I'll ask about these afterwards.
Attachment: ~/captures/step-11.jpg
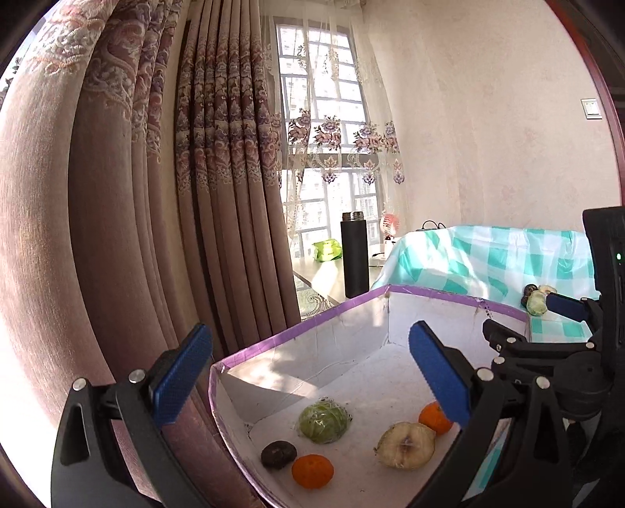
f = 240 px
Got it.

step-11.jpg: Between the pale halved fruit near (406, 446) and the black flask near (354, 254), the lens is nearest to the pale halved fruit.
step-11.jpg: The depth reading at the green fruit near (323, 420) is 23 centimetres.
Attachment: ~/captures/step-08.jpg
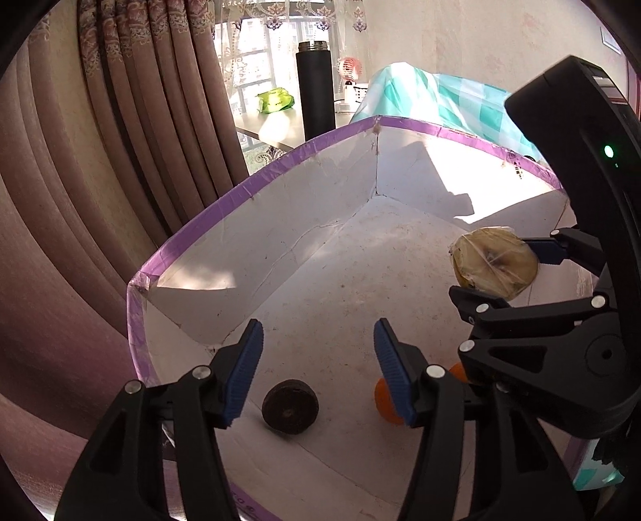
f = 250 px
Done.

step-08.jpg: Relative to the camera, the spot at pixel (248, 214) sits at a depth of 19 centimetres.
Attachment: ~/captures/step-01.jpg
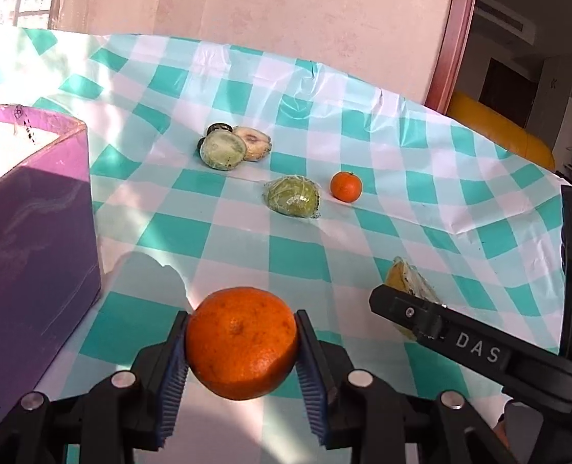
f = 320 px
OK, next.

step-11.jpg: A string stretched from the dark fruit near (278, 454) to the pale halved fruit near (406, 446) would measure 14 centimetres.
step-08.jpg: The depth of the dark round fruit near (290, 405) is 15 centimetres.
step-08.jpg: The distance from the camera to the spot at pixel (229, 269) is 20 centimetres.
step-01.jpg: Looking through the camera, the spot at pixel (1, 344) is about 9 centimetres away.
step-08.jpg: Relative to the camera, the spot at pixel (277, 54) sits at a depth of 88 centimetres.
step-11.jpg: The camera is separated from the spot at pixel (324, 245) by 107 centimetres.
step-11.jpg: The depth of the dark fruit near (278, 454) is 19 centimetres.
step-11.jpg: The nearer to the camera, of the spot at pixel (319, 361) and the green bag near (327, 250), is the spot at pixel (319, 361).
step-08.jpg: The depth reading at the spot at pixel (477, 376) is 8 centimetres.
